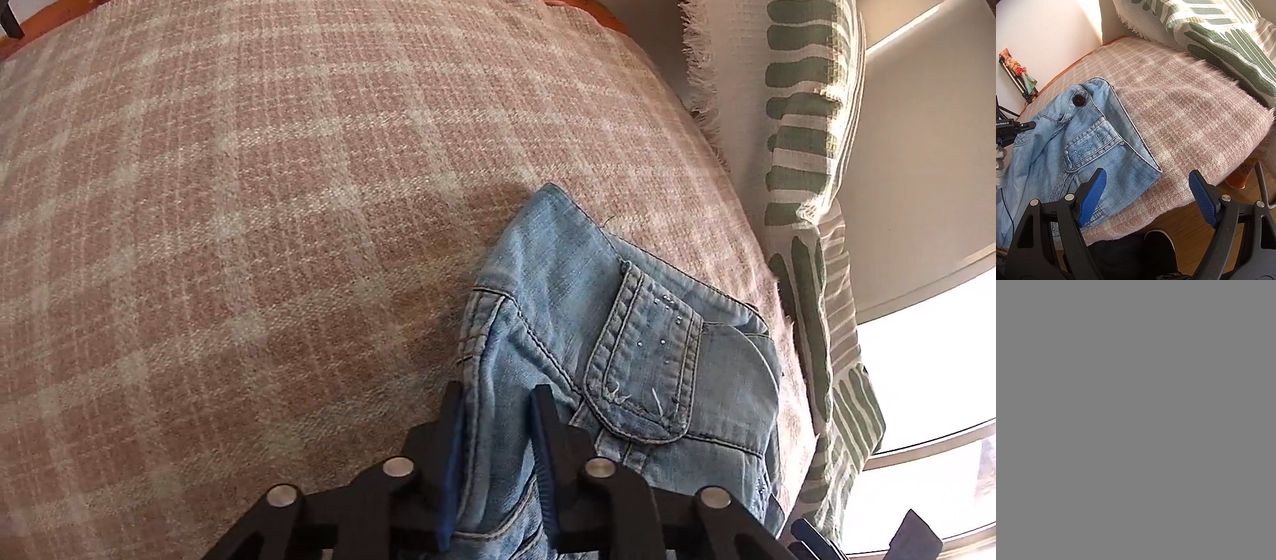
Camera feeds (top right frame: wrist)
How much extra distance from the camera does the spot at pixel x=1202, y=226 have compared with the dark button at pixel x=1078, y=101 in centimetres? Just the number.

20.6

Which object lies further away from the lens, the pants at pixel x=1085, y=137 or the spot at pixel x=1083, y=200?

pants at pixel x=1085, y=137

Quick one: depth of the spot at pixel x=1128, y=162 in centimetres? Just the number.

15.0

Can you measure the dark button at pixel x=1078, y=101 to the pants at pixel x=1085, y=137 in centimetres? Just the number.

7.1

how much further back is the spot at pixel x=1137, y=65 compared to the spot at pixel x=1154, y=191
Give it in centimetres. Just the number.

13.7

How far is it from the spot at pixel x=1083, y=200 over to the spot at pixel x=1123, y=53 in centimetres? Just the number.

41.2

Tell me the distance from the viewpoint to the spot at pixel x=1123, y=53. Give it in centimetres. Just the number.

34.8

